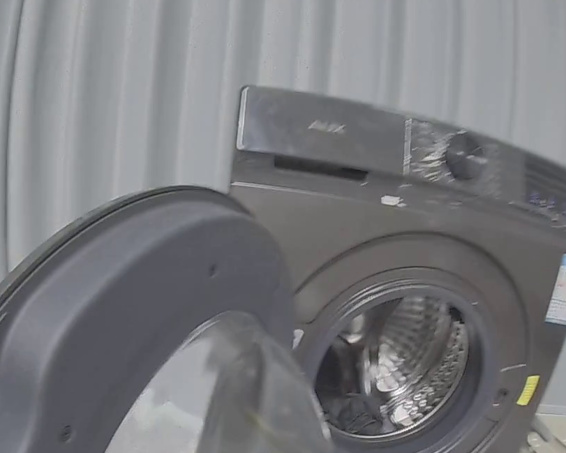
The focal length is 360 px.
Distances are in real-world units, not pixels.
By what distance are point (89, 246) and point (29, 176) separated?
0.976 meters

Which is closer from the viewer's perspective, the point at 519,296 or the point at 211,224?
the point at 211,224

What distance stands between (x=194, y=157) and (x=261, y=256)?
0.773 metres

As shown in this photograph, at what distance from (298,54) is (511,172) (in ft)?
2.174

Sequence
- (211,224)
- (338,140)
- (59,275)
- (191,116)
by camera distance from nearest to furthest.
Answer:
(59,275) < (211,224) < (338,140) < (191,116)

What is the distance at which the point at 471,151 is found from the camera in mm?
492

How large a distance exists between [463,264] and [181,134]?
774mm

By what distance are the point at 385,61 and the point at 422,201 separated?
26.24 inches

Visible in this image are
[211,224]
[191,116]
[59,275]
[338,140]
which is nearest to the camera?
[59,275]

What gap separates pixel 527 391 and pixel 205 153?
0.924 metres

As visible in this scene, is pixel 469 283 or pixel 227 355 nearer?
pixel 227 355

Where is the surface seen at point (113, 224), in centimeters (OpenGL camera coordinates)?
(-8.2, 0.4, -16.8)

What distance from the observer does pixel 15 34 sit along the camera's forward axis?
0.841 m

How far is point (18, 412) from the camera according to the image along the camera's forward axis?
0.106 m

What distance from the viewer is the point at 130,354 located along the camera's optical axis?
15.9cm

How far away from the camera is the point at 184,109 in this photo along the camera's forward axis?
98.5 cm

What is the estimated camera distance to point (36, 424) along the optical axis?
0.349 ft

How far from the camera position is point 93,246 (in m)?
0.154

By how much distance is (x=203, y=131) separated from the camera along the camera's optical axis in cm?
100.5

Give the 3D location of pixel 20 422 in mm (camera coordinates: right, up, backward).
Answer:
(-103, -74, -105)

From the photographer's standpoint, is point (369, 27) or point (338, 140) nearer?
point (338, 140)

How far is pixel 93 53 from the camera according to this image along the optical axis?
35.77 inches

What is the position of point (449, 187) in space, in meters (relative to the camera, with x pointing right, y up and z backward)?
(0.224, 0.059, -0.494)
